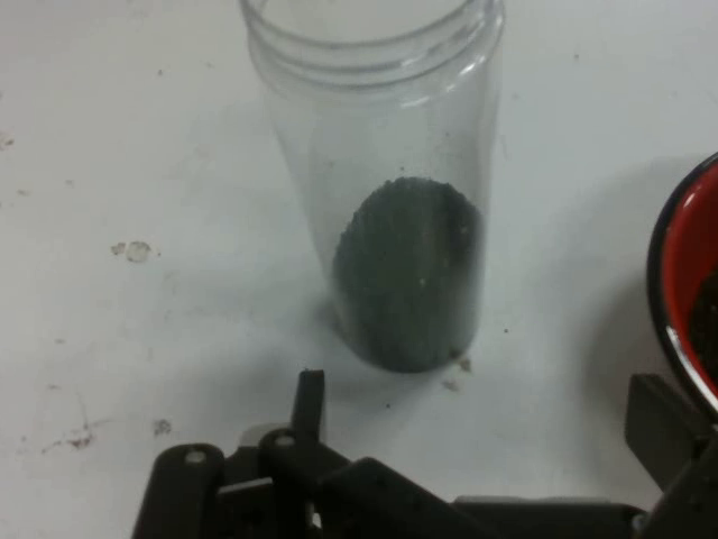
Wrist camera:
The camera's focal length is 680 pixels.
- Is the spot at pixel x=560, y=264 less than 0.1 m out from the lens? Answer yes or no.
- no
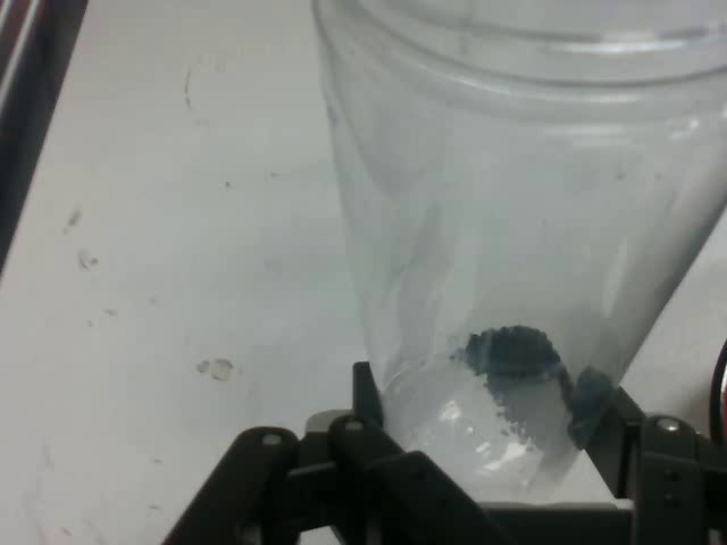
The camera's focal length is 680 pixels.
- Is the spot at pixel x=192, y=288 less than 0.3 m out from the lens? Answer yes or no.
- no
